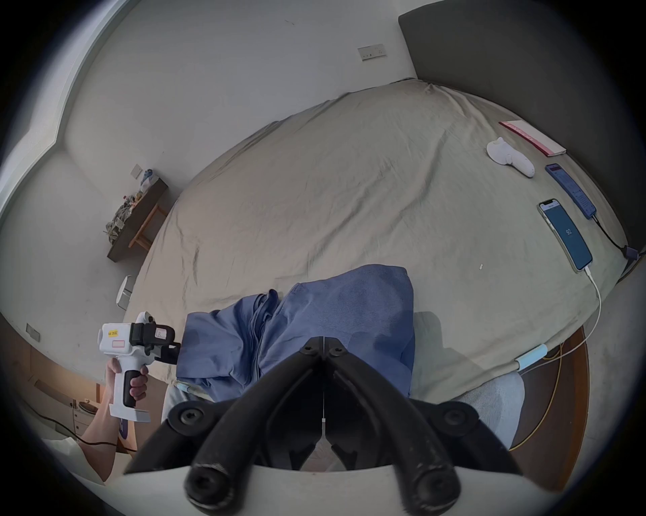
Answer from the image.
What's the camera's distance to the spot at (164, 187)? Report lengths in meters.
1.339 metres
Tell me how far it is between the spot at (333, 349) and the spot at (327, 163). Report lengths in meters.
0.504 metres
Quick one: depth of the spot at (192, 134)? Report lengths in meters.
1.064 metres
